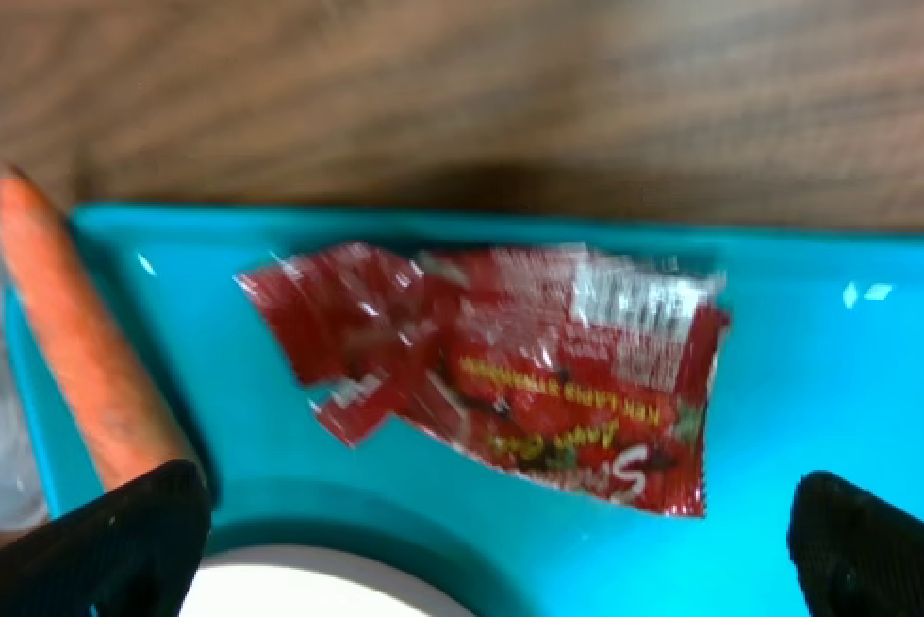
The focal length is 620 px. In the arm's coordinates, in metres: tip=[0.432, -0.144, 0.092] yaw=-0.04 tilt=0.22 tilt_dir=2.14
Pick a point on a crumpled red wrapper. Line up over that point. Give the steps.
Crumpled red wrapper: at (500, 372)
Spot straight below the gripper: (534, 328)
Offset right in the image ≈ -0.009 m
Offset up in the image ≈ -0.013 m
Image right, in the arm's axes = (cos(yaw), sin(yaw)) = (cos(-0.04), sin(-0.04)) = (0.999, -0.040)
Image up, in the arm's axes = (-sin(yaw), cos(yaw)) = (0.040, 0.999)
Move = offset right · image right + offset up · image up = -0.009 · (0.999, -0.040) + (-0.013) · (0.040, 0.999) = (-0.010, -0.013) m
Goal = tip + move = (0.432, -0.144) + (-0.010, -0.013) = (0.422, -0.157) m
Length of the move = √((-0.010)² + (-0.013)²) = 0.016 m
Lined up before the move (within 0.02 m)? 0.016 < 0.02, so yes
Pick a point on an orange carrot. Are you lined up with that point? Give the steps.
Orange carrot: at (76, 363)
Spot straight below the gripper: (534, 328)
Offset right in the image ≈ -0.135 m
Offset up in the image ≈ -0.015 m
Image right, in the arm's axes = (cos(yaw), sin(yaw)) = (cos(-0.04), sin(-0.04)) = (0.999, -0.040)
Image up, in the arm's axes = (-sin(yaw), cos(yaw)) = (0.040, 0.999)
Move = offset right · image right + offset up · image up = -0.135 · (0.999, -0.040) + (-0.015) · (0.040, 0.999) = (-0.135, -0.010) m
Goal = tip + move = (0.432, -0.144) + (-0.135, -0.010) = (0.297, -0.154) m
Length of the move = √((-0.135)² + (-0.010)²) = 0.135 m
Lined up (within 0.02 m)? 0.135 ≥ 0.02, so no
